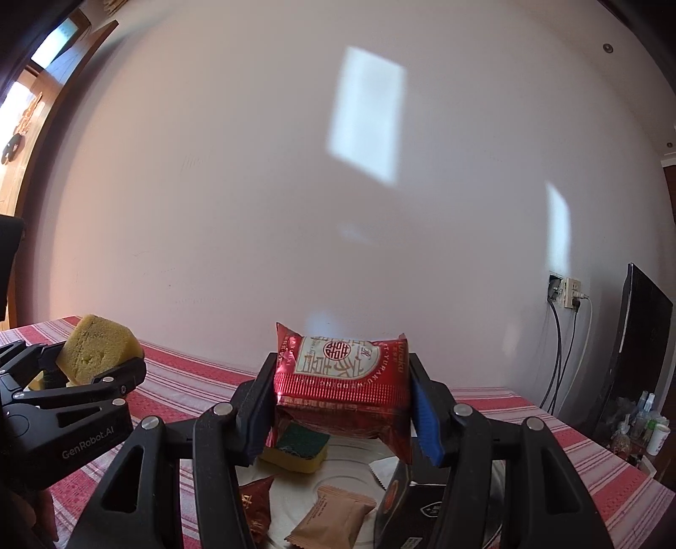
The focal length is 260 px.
pixel (165, 298) observed depth: 45.9cm
camera depth of pixel (325, 180): 47.1cm
pixel (529, 164) to pixel (165, 298) straight line: 95.3cm
pixel (368, 158) distance from lens: 47.4cm
pixel (395, 138) range from camera: 47.6cm
depth at pixel (529, 164): 50.8cm
pixel (162, 289) z-depth: 45.7cm
